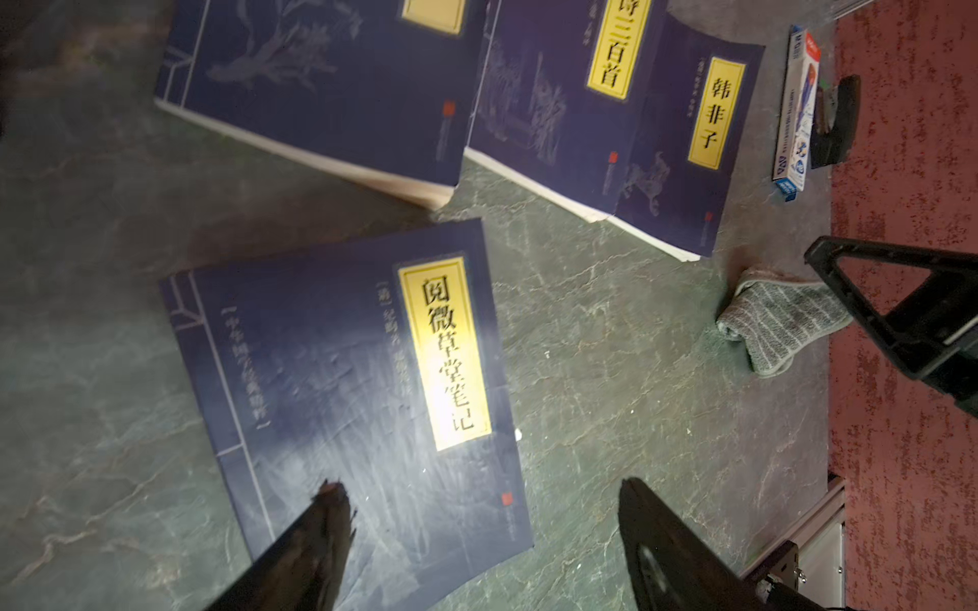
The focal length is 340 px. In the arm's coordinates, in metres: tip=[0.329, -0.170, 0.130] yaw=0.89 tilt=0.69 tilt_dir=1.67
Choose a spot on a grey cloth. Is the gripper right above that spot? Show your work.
Grey cloth: pixel (778, 322)
Spot straight below the gripper: (399, 413)
Gap right in the image: about 0.400 m
Gap up in the image: about 0.028 m
Image right, in the arm's axes = (cos(yaw), sin(yaw)) = (cos(0.89), sin(0.89)) = (0.629, 0.777)
Image up, in the arm's axes = (-sin(yaw), cos(yaw)) = (-0.777, 0.629)
Move = gap right * image right + gap up * image up = 0.400 * (0.629, 0.777) + 0.028 * (-0.777, 0.629) = (0.230, 0.328) m
Target = tip + move = (0.329, -0.170) + (0.230, 0.328) = (0.559, 0.158) m
Length of the move = sqrt(0.230^2 + 0.328^2) = 0.401 m
Lined up (within 0.02 m)? 0.401 >= 0.02, so no
